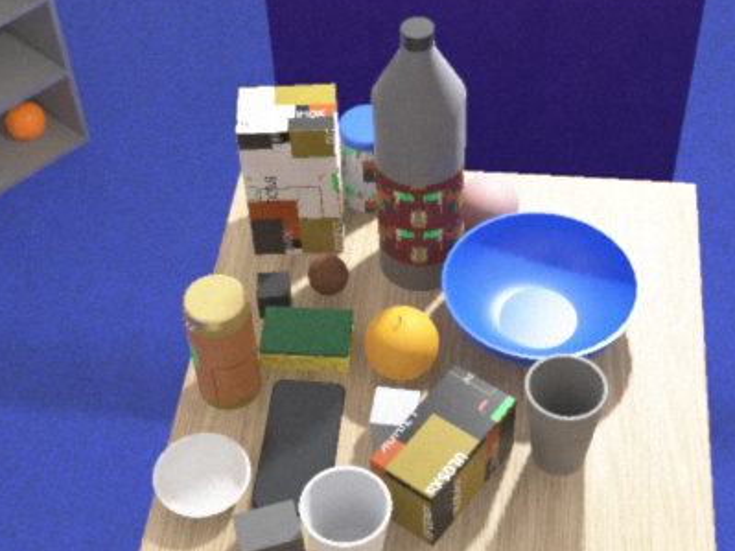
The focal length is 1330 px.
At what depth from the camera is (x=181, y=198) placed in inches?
109.80

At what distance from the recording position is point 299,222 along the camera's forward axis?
4.566 feet

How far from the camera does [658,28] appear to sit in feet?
5.27

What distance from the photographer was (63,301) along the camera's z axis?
2612 mm

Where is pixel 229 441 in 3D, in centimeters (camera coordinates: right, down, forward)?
(-13.0, 15.6, 124.8)

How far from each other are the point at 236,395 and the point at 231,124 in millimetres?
1729

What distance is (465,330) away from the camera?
1279 millimetres

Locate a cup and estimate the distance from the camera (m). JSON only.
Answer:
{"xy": [562, 397], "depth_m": 1.231}

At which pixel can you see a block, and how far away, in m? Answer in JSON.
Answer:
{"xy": [269, 537], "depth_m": 1.158}

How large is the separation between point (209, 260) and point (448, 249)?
1.37 meters

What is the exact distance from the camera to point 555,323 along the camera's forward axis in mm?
1349

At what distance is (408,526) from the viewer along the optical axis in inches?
47.12

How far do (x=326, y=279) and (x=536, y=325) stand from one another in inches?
8.54

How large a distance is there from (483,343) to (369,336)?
0.11 m

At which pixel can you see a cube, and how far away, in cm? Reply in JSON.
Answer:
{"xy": [389, 413], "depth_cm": 123.8}

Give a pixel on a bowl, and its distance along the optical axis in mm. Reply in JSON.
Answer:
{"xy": [540, 286], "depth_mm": 1381}

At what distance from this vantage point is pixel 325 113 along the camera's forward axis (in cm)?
130.9

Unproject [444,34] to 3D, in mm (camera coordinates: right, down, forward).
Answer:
(96, -300, 1650)
